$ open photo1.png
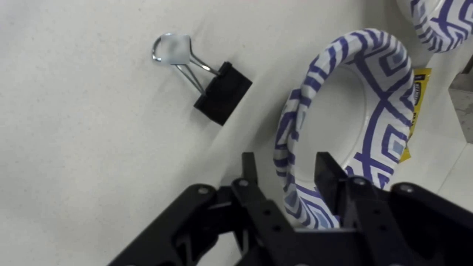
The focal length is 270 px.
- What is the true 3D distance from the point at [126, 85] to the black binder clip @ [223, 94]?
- I'd say 0.053 meters.
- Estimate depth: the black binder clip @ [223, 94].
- About 0.160 meters from the camera.
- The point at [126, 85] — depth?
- It's about 0.140 meters away.
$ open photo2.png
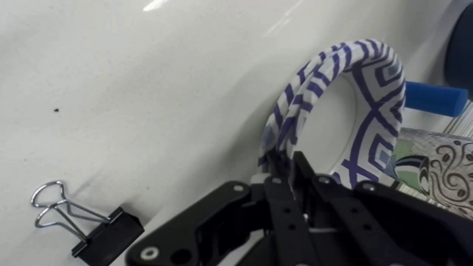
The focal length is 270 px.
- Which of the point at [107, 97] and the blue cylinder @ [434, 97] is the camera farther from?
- The blue cylinder @ [434, 97] is further away.
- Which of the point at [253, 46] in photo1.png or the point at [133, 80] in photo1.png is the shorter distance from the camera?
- The point at [133, 80] in photo1.png sits closer.
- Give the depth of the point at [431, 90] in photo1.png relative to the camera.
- Somewhere near 0.320 meters.
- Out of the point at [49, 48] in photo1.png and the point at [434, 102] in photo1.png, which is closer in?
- I'd say the point at [49, 48] in photo1.png.
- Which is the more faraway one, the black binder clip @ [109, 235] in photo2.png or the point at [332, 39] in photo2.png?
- The point at [332, 39] in photo2.png is the more distant one.
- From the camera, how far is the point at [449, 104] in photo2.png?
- About 0.266 meters from the camera.
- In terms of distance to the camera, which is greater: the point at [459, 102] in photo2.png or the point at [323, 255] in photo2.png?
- The point at [459, 102] in photo2.png is farther.
